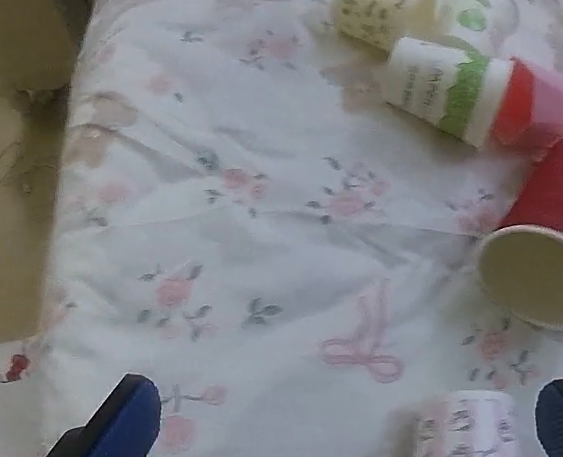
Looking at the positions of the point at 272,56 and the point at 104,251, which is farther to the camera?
the point at 272,56

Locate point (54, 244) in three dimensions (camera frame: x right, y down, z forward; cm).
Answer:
(-15.5, 0.9, 28.3)

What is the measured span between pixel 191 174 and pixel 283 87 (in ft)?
0.333

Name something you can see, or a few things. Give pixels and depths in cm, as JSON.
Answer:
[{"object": "pink cup", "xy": [555, 107], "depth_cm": 27.4}, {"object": "floral bedsheet", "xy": [234, 237], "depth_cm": 28.5}, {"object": "green-and-white cup", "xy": [440, 89], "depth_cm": 28.4}, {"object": "cream patterned cup", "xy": [382, 14], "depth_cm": 32.0}, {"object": "red ribbed cup", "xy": [558, 237], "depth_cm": 20.2}]

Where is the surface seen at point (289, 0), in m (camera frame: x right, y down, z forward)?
(0.002, -0.210, 0.385)

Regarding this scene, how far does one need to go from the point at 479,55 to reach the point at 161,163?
9.10 inches

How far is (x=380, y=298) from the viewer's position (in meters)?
0.268

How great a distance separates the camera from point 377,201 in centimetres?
29.8

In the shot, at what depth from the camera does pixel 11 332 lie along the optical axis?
75.2cm

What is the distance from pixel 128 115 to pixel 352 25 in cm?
18.8

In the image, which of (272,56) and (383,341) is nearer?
(383,341)

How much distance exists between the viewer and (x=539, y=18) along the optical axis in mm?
399

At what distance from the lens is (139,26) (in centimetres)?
35.3

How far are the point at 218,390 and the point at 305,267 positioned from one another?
0.091 meters

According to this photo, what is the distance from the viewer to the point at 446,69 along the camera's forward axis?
0.280 m

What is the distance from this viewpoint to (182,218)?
0.288 meters

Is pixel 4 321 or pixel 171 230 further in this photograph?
pixel 4 321

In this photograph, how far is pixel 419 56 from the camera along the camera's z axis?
28.9 centimetres
